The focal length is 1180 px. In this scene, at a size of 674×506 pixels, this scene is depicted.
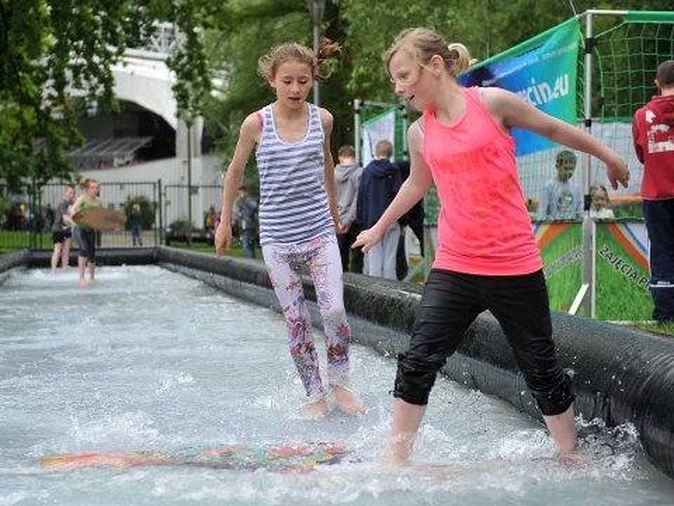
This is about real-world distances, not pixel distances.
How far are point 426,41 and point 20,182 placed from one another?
2132 centimetres

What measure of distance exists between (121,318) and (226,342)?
8.90 ft

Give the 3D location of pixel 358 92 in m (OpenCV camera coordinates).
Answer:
(0.54, -4.02, 29.63)

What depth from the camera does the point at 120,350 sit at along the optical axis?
8.78m

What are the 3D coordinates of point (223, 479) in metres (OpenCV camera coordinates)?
(-0.40, 0.81, 4.21)

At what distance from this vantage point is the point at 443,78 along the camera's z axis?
450 cm

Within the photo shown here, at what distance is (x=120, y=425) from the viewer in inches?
214

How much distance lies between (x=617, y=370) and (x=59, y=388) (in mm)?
3394

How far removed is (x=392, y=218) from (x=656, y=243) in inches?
140

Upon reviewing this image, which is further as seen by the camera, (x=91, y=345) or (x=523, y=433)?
(x=91, y=345)

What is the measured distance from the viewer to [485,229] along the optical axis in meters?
4.37

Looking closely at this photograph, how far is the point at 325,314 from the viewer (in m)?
6.18

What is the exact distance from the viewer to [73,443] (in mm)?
5055

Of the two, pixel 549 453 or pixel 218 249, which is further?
pixel 218 249

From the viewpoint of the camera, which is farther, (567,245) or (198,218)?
(198,218)

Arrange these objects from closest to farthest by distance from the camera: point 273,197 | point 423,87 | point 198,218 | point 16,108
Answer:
point 423,87 < point 273,197 < point 16,108 < point 198,218

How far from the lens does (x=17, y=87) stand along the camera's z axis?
2527 cm

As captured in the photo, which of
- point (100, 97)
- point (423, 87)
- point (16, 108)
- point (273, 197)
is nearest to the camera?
point (423, 87)

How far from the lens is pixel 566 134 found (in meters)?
4.45

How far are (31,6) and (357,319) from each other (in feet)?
52.6

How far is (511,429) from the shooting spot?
212 inches

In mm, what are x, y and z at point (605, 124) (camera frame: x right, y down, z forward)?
(3021, -1444, 13313)

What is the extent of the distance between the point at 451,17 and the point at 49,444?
23.6m
